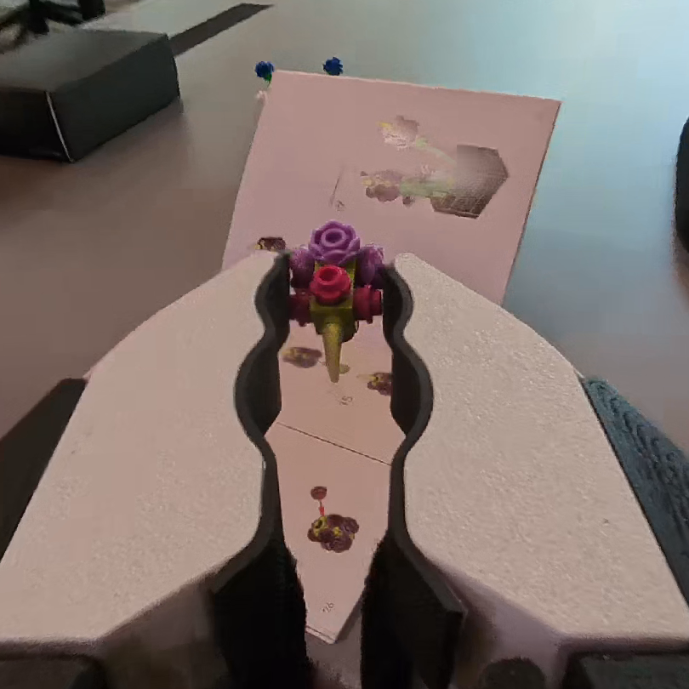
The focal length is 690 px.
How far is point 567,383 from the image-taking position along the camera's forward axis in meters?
0.094

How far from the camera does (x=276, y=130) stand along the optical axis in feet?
0.899

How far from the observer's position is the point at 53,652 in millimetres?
63

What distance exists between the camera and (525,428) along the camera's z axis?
0.284 ft

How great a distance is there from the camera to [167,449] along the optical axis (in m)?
0.084

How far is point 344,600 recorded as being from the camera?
0.183m
